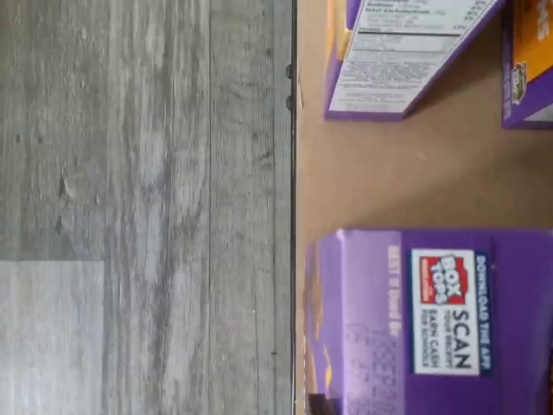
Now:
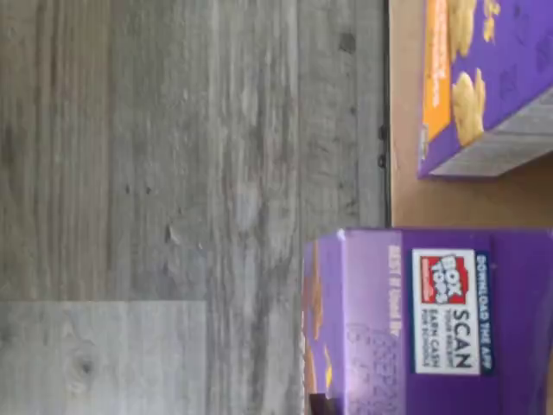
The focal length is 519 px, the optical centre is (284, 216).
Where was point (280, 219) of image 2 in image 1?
[188, 171]
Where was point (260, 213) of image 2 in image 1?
[166, 165]
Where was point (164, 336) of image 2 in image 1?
[57, 300]
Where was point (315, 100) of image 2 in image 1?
[228, 41]
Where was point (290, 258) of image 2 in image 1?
[199, 214]
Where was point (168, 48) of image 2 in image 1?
out of view
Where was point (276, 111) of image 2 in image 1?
[185, 53]
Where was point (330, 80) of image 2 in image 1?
[244, 20]
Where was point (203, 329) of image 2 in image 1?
[100, 292]
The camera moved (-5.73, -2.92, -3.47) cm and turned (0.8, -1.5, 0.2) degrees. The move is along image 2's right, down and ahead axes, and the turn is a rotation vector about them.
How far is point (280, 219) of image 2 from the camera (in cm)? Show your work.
Same point in image 1: (188, 171)
Lens distortion: small
Without the rotation = (188, 171) rotated by (-0.8, 1.5, -0.2) degrees = (202, 179)
Parallax in x = 202 - 280 = -78 px
Pixels from centre = 202 - 284 = -82 px
Depth = (focal length * move right - pixels from centre * move ahead) / parallax = (519 * (-5.73) - (-82) * (-3.47)) / (-78) = (-2973.87 - 284.54) / (-78) = -3258.41 / (-78) = 41.8 cm
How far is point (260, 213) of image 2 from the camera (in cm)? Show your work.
Same point in image 1: (166, 165)
Lens distortion: small
Without the rotation = (166, 165) rotated by (-0.8, 1.5, -0.2) degrees = (180, 173)
Parallax in x = 180 - 260 = -80 px
Pixels from centre = 180 - 284 = -104 px
Depth = (focal length * move right - pixels from centre * move ahead) / parallax = (519 * (-5.73) - (-104) * (-3.47)) / (-80) = (-2973.87 - 360.88) / (-80) = -3334.75 / (-80) = 41.7 cm
